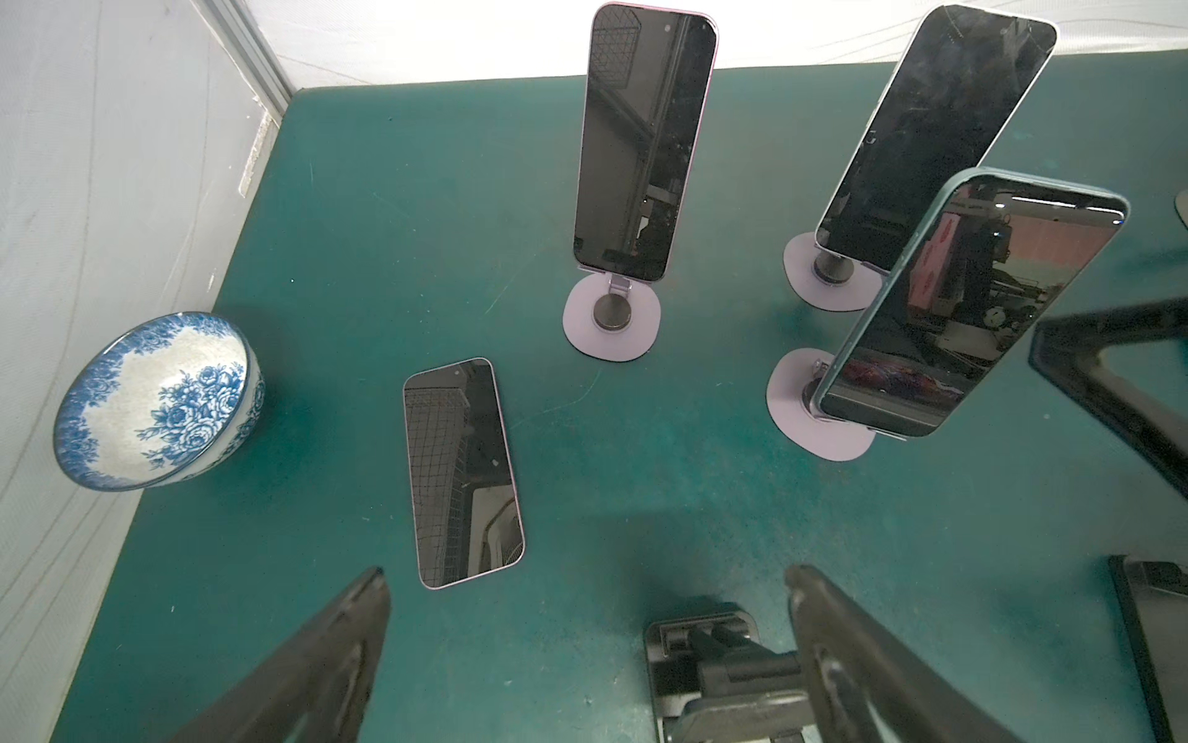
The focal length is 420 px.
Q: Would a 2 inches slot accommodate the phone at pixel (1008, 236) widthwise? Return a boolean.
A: False
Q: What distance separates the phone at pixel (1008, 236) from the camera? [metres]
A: 0.189 metres from the camera.
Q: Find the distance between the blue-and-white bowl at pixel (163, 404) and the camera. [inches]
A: It's 12.4 inches away.
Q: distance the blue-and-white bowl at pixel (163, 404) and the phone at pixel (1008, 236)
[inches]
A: Roughly 21.0 inches.
